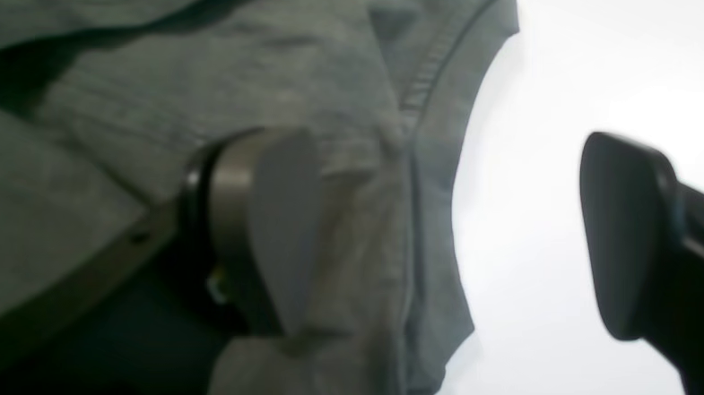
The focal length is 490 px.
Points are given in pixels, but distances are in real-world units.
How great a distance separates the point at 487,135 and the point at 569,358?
111mm

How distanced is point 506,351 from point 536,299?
28mm

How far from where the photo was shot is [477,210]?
0.216 metres

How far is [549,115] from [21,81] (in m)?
0.205

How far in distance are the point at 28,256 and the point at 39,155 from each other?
3.1 cm

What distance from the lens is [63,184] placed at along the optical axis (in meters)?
0.171

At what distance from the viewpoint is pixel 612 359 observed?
0.219 m

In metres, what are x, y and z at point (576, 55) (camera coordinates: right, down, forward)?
(0.114, -0.073, 0.236)

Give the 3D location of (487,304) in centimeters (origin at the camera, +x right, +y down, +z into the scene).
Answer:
(6.1, 4.8, 21.2)

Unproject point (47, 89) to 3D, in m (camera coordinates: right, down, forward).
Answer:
(-0.092, -0.033, 0.170)

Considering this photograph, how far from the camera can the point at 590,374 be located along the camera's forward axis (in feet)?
0.708

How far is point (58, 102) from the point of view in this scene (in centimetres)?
16.9

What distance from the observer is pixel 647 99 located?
239 millimetres

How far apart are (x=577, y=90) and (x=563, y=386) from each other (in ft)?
0.474

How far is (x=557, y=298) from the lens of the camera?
8.60 inches

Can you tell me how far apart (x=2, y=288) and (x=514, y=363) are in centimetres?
18.6

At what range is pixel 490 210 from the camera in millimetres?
217

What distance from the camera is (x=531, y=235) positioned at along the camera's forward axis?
220 millimetres
